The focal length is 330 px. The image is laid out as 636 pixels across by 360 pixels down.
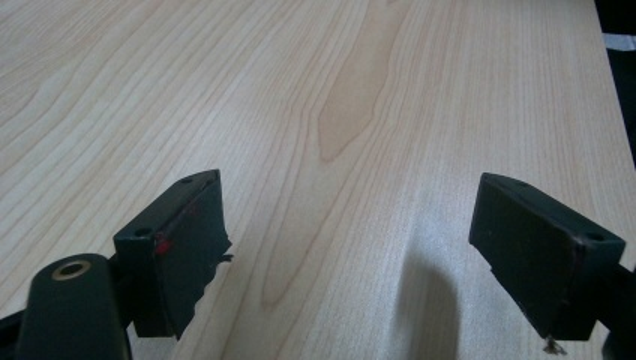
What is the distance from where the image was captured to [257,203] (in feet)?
0.390

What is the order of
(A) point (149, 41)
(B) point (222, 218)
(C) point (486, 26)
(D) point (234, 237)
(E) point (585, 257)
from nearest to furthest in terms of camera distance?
1. (E) point (585, 257)
2. (B) point (222, 218)
3. (D) point (234, 237)
4. (A) point (149, 41)
5. (C) point (486, 26)

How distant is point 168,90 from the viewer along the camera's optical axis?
0.147 m

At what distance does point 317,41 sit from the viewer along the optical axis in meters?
0.174

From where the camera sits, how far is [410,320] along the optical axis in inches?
3.94

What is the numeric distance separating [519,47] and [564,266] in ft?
0.538

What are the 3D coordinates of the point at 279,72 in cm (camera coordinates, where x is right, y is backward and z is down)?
(-1.9, -15.8, -5.2)

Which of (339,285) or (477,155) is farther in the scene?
(477,155)

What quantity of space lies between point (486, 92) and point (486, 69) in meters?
0.018

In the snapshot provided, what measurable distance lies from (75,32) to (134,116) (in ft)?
0.240

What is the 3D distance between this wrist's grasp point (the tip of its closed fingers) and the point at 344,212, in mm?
7

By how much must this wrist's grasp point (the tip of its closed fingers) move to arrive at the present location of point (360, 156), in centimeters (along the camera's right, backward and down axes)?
(0.8, -2.0, -1.7)

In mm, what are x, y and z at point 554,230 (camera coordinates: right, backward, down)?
(48, -66, 10)

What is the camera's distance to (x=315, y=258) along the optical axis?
109 mm

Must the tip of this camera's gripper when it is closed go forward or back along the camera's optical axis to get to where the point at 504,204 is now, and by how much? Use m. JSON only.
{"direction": "back", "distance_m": 0.033}

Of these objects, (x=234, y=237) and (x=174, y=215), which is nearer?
(x=174, y=215)

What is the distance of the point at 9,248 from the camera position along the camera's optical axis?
104mm

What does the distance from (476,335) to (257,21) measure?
17.8 centimetres

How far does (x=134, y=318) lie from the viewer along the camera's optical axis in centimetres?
6.5

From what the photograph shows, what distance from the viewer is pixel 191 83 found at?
0.495ft

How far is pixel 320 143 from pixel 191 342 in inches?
3.32

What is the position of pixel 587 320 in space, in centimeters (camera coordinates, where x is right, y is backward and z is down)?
(5.4, -6.5, 2.8)

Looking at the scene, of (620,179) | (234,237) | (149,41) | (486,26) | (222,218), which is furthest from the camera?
(486,26)

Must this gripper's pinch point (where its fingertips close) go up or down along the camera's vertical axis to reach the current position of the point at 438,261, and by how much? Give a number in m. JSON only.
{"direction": "down", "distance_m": 0.020}

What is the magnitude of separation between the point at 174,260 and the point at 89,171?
82 mm

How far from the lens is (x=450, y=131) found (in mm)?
144
